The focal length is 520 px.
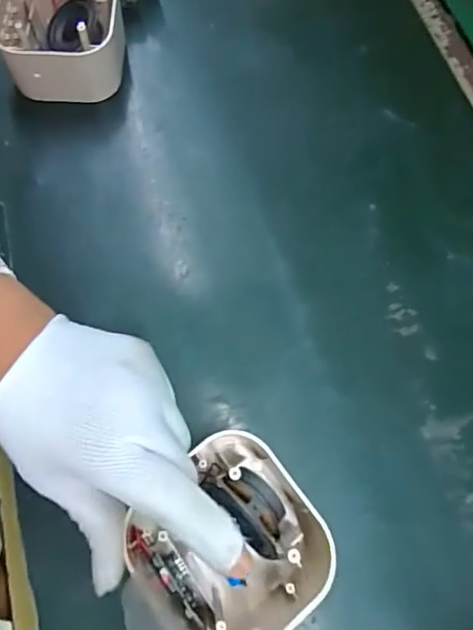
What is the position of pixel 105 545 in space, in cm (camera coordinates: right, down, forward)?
(-6.5, 10.6, 27.2)

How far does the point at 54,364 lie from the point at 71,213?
0.146m

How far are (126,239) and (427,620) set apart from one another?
292mm

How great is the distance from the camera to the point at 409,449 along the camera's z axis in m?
0.356

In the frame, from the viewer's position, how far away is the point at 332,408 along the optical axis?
0.358 m

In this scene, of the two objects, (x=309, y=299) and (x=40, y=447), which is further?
(x=309, y=299)

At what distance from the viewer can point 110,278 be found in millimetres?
361

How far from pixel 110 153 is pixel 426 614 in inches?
14.02

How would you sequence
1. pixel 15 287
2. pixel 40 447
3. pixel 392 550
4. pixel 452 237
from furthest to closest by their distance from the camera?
1. pixel 452 237
2. pixel 392 550
3. pixel 15 287
4. pixel 40 447

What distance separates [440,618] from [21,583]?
238 millimetres

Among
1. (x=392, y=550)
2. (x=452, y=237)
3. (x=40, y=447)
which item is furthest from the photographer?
(x=452, y=237)

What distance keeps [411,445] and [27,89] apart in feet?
1.221

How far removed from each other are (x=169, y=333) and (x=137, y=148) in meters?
0.147

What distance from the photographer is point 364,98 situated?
0.407 m

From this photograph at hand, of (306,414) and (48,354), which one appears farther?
(306,414)

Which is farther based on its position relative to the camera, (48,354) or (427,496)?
(427,496)

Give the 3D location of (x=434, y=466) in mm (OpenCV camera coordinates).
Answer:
(120, 87, 356)

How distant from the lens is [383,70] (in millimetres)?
415

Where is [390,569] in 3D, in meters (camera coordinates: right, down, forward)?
(0.086, 0.139, 0.341)

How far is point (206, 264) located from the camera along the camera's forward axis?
370 millimetres

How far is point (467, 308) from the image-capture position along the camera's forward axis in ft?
1.242

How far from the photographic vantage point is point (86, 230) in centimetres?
36.7

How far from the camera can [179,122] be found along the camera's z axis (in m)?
0.390
